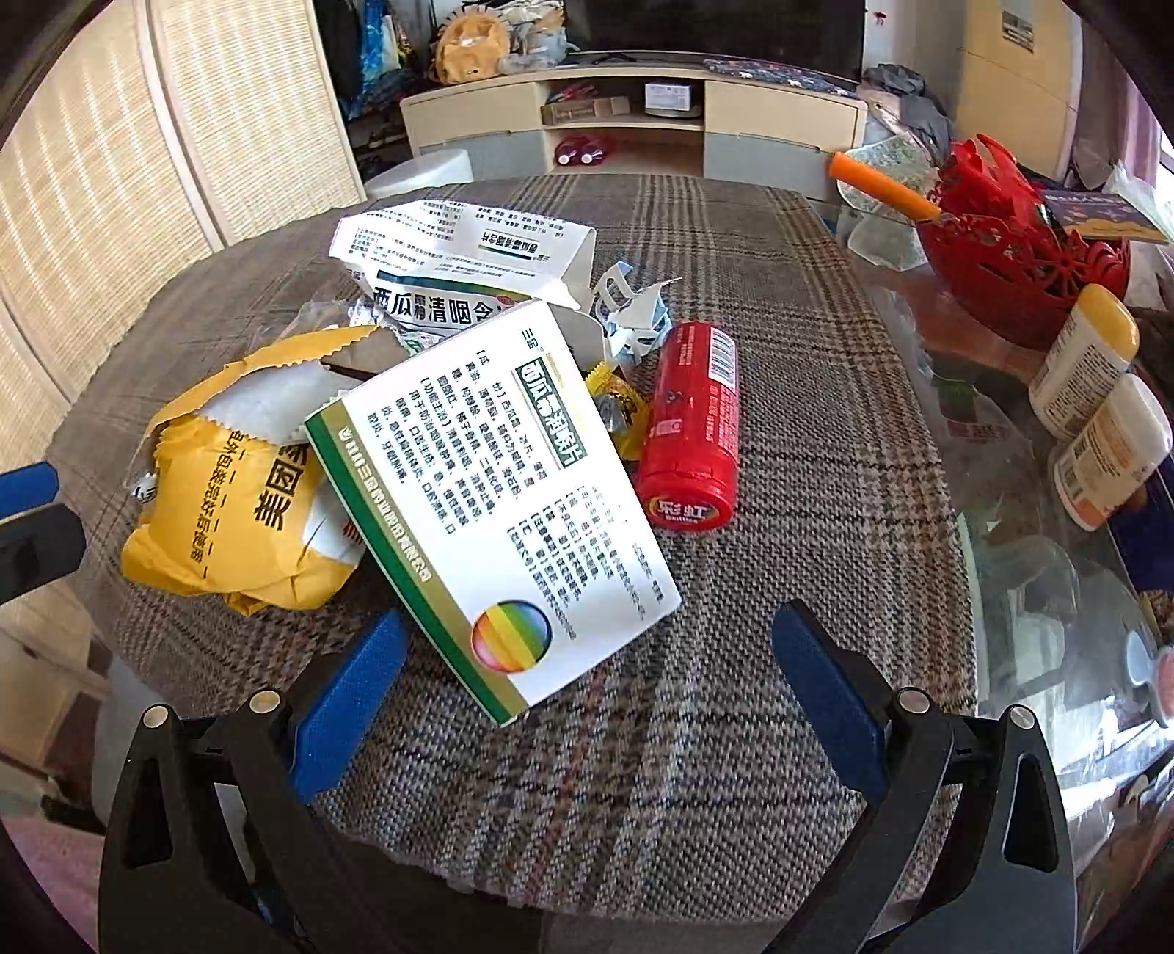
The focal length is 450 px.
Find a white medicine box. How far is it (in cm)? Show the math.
Position in the image: (514, 499)
Edge pixels: (387, 579), (618, 456)
Apparent size = √((618 − 387)² + (579 − 456)²) = 262 px
Actual size ≈ 6.6 cm
Distance = focal length × actual size ÷ apparent size = 450 × 6.6 ÷ 262 = 11.3 cm
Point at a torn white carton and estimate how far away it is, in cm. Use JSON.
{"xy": [456, 257], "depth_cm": 20.8}
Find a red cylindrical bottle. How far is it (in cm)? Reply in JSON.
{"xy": [690, 425], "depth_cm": 15.1}
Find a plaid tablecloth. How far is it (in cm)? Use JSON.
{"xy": [771, 308], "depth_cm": 23.3}
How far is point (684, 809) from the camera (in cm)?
10.6
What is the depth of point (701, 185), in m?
0.360
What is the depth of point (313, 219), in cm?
44.9
